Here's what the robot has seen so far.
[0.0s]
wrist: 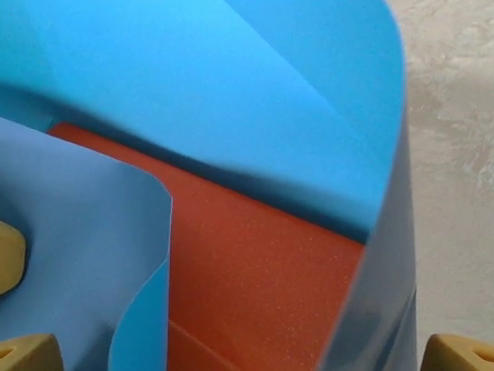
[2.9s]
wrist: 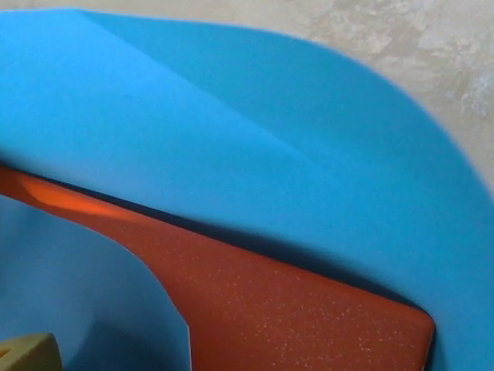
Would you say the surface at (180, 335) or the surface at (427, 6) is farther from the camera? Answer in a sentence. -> It's the surface at (427, 6).
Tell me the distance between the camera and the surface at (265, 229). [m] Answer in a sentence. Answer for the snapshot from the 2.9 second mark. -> The camera is 0.103 m from the surface at (265, 229).
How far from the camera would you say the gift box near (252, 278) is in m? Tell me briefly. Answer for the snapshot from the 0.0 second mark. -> Approximately 0.100 m.
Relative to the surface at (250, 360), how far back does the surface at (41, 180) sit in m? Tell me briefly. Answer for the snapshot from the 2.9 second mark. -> Close to 0.032 m.
